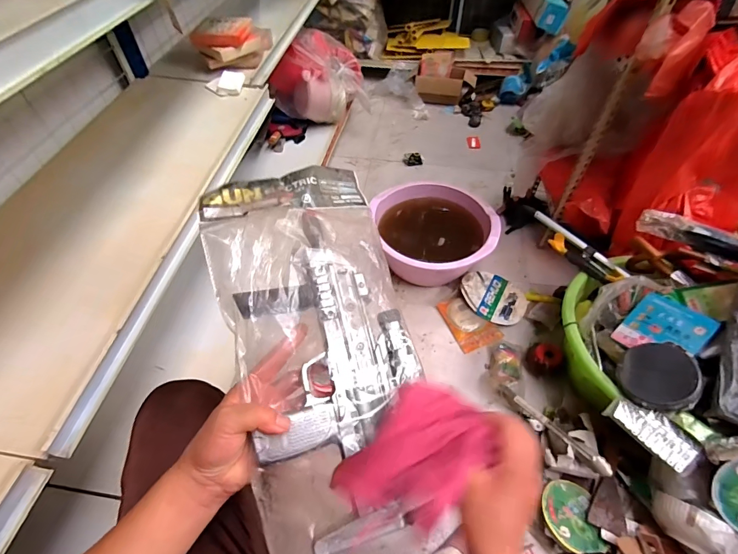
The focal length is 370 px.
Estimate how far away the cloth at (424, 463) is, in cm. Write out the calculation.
Edge pixels: (454, 391), (359, 510)
Actual span ≈ 12.9 cm
Span in pixels = √((454 - 359)² + (510 - 391)²) = 152 px
Depth = focal length · actual span / span in pixels = 370 · 12.9 / 152 = 31.4 cm
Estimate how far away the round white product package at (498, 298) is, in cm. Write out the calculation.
Edge pixels: (461, 279), (524, 315)
Actual span ≈ 22.2 cm
Span in pixels = √((524 - 461)² + (315 - 279)²) = 73 px
Depth = focal length · actual span / span in pixels = 370 · 22.2 / 73 = 112.5 cm
